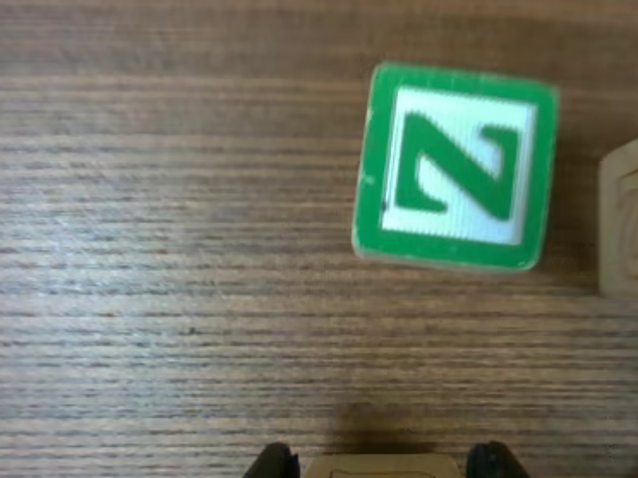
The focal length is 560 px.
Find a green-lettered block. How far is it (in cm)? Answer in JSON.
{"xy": [453, 184], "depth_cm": 9.0}
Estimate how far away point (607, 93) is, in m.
0.121
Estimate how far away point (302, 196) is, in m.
0.120
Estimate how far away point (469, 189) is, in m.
0.090
